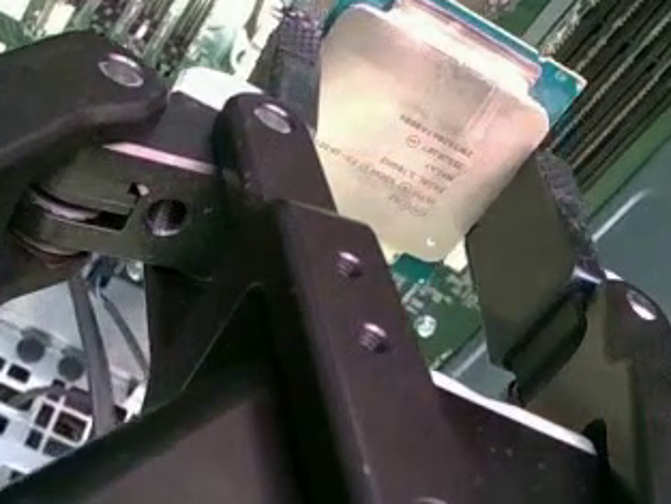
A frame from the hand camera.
Point (633, 294) and point (635, 236): which is further from the camera?
Answer:
point (635, 236)
how far is it point (84, 327) to point (635, 236)
Round it.
Answer:
17 centimeters
For this image, determine the depth of point (84, 327). Round it.
Answer:
26 centimeters
Point (466, 318) — depth? Round it.
Answer:
30 centimeters
farther from camera: point (106, 31) or point (434, 466)?
Answer:
point (106, 31)
